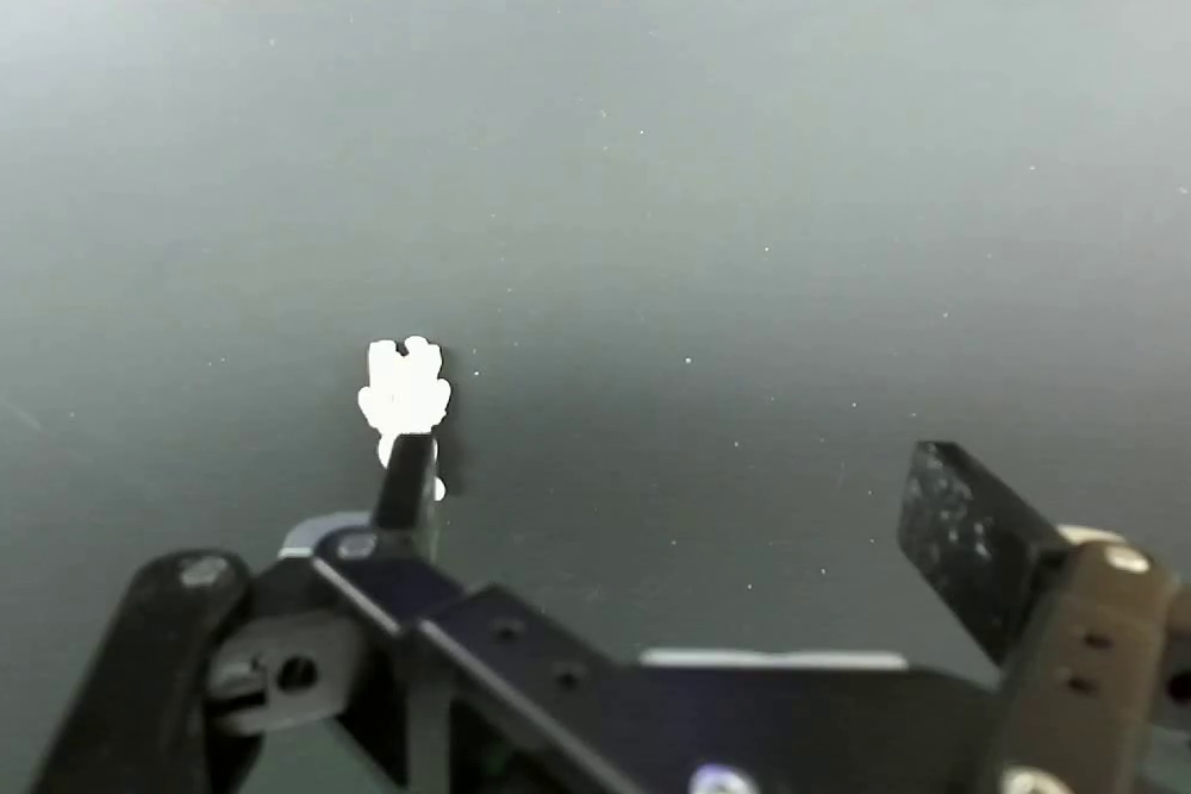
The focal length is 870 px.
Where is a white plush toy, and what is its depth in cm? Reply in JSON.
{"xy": [403, 399], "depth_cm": 48.6}
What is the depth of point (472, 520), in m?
0.529
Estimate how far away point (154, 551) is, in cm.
53.3
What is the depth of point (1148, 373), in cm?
50.4
